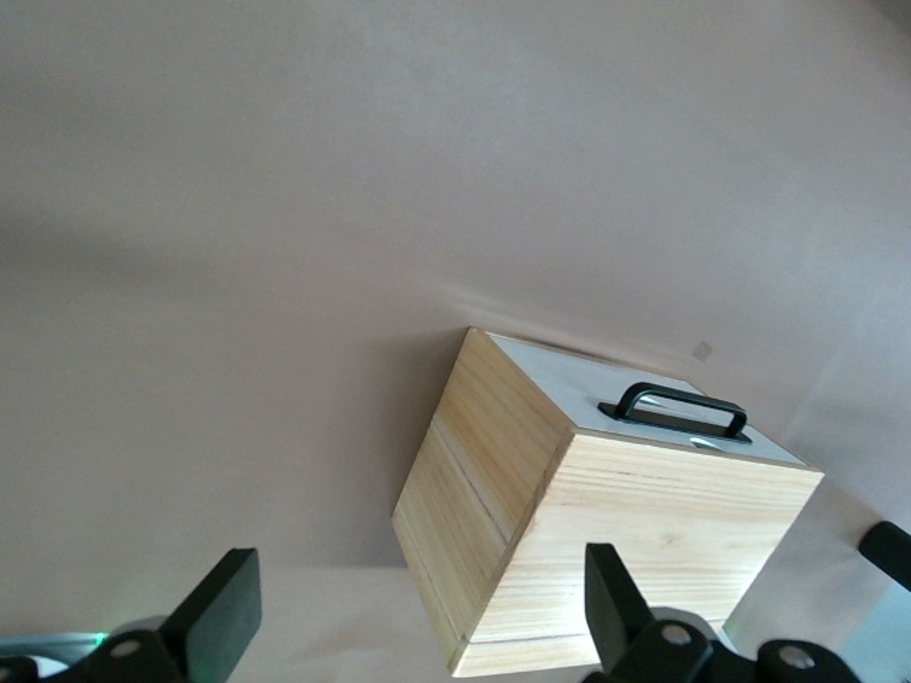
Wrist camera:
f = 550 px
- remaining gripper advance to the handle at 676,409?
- approx. 38.3 centimeters
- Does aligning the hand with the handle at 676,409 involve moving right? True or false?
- true
